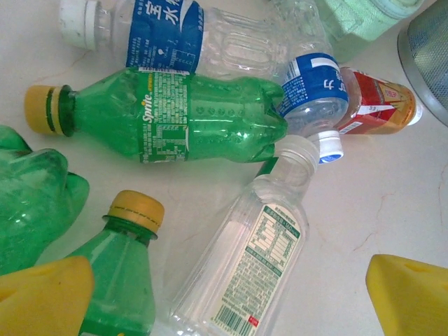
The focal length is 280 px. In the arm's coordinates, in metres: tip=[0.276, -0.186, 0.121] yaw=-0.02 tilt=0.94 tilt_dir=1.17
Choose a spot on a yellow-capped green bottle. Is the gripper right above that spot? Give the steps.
Yellow-capped green bottle: pixel (120, 280)
Spot straight below the gripper: (157, 276)
Gap right in the picture ≈ -0.028 m
Gap up in the picture ≈ -0.003 m
Picture right, in the arm's axes = (cos(yaw), sin(yaw)) = (cos(-0.02), sin(-0.02)) = (1.000, -0.020)
Picture up, in the arm's axes = (-sin(yaw), cos(yaw)) = (0.020, 1.000)
Move = gap right × picture right + gap up × picture up = -0.028 × (1.000, -0.020) + (-0.003) × (0.020, 1.000) = (-0.028, -0.002) m
New position = tip + move = (0.276, -0.186) + (-0.028, -0.002) = (0.248, -0.188) m
Length of the move = √((-0.028)² + (-0.002)²) = 0.028 m
Lined up (within 0.02 m)? 0.028 ≥ 0.02, so no
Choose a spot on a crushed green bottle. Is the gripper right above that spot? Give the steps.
Crushed green bottle: pixel (31, 203)
Spot straight below the gripper: (157, 276)
Gap right in the picture ≈ -0.072 m
Gap up in the picture ≈ 0.030 m
Picture right, in the arm's axes = (cos(yaw), sin(yaw)) = (cos(-0.02), sin(-0.02)) = (1.000, -0.020)
Picture up, in the arm's axes = (-sin(yaw), cos(yaw)) = (0.020, 1.000)
Move = gap right × picture right + gap up × picture up = -0.072 × (1.000, -0.020) + 0.030 × (0.020, 1.000) = (-0.071, 0.031) m
New position = tip + move = (0.276, -0.186) + (-0.071, 0.031) = (0.205, -0.155) m
Length of the move = √((-0.071)² + 0.031²) = 0.077 m
Lined up (within 0.02 m)? 0.077 ≥ 0.02, so no
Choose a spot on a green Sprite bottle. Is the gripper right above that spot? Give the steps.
Green Sprite bottle: pixel (190, 115)
Spot straight below the gripper: (157, 276)
Gap right in the picture ≈ -0.003 m
Gap up in the picture ≈ 0.087 m
Picture right, in the arm's axes = (cos(yaw), sin(yaw)) = (cos(-0.02), sin(-0.02)) = (1.000, -0.020)
Picture up, in the arm's axes = (-sin(yaw), cos(yaw)) = (0.020, 1.000)
Move = gap right × picture right + gap up × picture up = -0.003 × (1.000, -0.020) + 0.087 × (0.020, 1.000) = (-0.001, 0.087) m
New position = tip + move = (0.276, -0.186) + (-0.001, 0.087) = (0.275, -0.099) m
Length of the move = √((-0.001)² + 0.087²) = 0.087 m
Lined up (within 0.02 m)? 0.087 ≥ 0.02, so no
